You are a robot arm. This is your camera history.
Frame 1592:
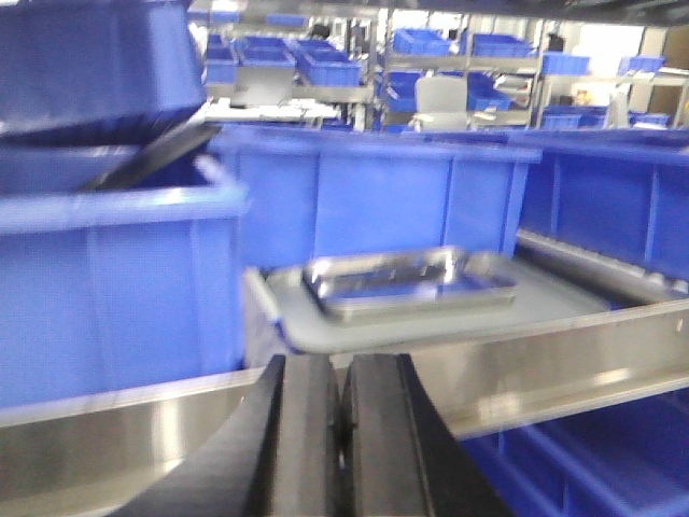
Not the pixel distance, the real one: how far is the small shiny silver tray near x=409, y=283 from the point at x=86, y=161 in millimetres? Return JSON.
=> {"value_mm": 461}
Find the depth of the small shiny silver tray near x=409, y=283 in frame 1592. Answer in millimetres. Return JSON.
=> {"value_mm": 676}
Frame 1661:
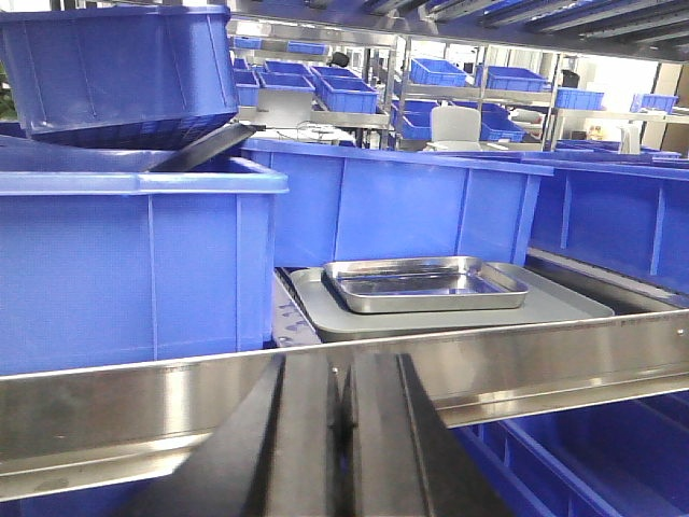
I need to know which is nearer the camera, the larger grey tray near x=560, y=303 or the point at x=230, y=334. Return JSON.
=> {"value": "point at x=230, y=334"}
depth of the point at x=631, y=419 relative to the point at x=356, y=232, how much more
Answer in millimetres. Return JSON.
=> {"value_mm": 377}
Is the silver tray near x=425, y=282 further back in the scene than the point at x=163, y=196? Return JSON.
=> {"value": true}
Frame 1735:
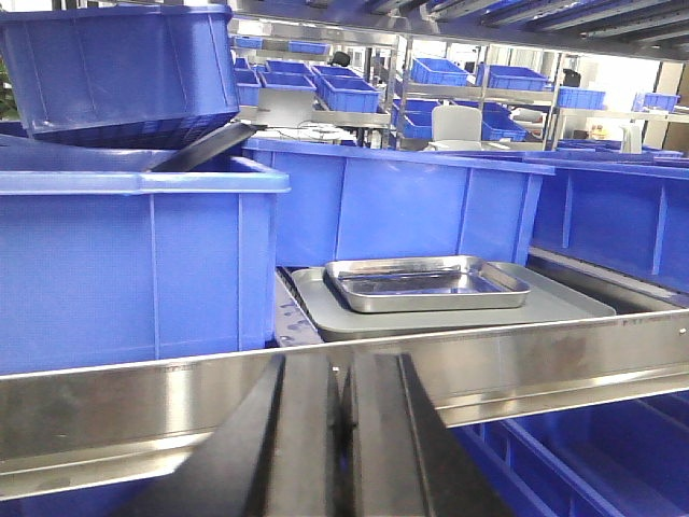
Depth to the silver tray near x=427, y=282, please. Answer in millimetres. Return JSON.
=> {"value_mm": 730}
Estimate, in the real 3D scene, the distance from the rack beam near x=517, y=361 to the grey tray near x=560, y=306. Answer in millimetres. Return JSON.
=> {"value_mm": 181}
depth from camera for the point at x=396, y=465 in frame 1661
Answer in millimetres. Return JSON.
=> {"value_mm": 79}
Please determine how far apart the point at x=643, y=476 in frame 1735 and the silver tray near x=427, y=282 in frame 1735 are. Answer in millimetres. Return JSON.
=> {"value_mm": 831}
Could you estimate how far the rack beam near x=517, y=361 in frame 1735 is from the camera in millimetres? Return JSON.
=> {"value_mm": 533}
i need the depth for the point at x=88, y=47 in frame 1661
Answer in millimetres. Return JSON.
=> {"value_mm": 860}
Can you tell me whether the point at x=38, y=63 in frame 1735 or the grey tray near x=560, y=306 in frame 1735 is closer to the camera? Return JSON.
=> {"value": "grey tray near x=560, y=306 in frame 1735"}
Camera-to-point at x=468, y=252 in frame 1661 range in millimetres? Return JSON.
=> {"value_mm": 846}
